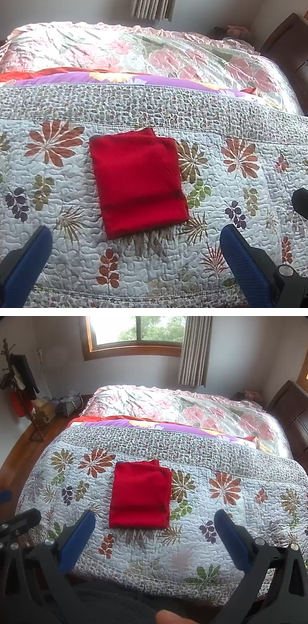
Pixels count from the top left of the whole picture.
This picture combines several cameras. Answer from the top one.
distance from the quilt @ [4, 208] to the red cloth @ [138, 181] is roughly 36 cm
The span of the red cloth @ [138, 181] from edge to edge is 22 cm.
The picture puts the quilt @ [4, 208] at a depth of 47 cm.
